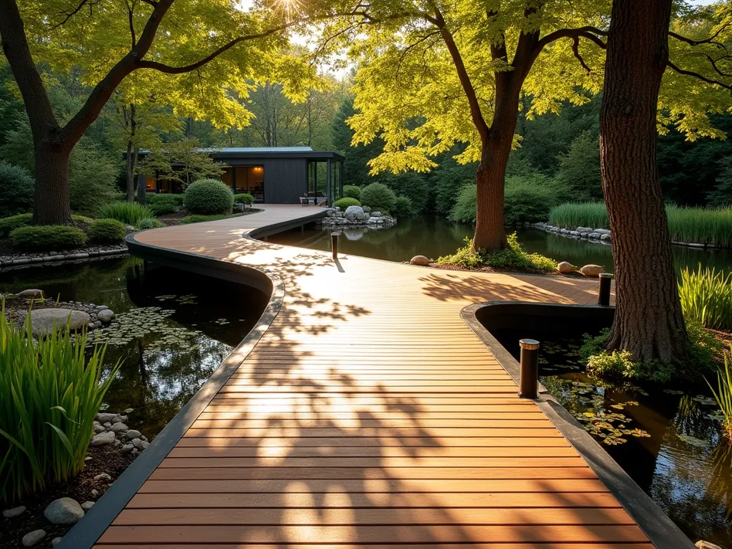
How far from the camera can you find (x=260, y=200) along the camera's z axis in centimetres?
2778

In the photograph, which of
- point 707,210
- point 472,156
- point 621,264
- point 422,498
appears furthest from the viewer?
point 707,210

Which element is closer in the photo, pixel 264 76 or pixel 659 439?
pixel 659 439

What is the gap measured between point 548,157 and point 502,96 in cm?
2372

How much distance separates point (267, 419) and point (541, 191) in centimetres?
2327

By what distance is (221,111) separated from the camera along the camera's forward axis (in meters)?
12.9

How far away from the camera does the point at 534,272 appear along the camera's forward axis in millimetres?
8144

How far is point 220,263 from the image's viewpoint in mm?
8085

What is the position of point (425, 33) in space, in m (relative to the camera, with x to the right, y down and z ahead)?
(1.07, -4.32, 8.07)

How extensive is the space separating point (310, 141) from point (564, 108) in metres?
21.8

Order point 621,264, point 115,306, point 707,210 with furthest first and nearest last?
point 707,210
point 115,306
point 621,264

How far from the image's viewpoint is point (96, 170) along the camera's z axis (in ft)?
50.9

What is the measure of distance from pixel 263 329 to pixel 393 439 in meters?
2.31

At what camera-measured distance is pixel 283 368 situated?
3566 mm

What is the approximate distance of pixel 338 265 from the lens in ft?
27.6

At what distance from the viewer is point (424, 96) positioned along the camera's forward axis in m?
9.47

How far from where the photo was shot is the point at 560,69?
9.44 m

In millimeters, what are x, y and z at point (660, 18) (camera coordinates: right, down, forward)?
(2580, -2241, 3961)

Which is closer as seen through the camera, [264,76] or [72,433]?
[72,433]

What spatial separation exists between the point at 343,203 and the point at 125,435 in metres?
20.7

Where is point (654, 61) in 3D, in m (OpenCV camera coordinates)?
(2.56, -1.89, 4.02)

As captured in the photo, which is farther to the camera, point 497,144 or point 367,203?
point 367,203

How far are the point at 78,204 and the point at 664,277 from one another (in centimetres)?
1682
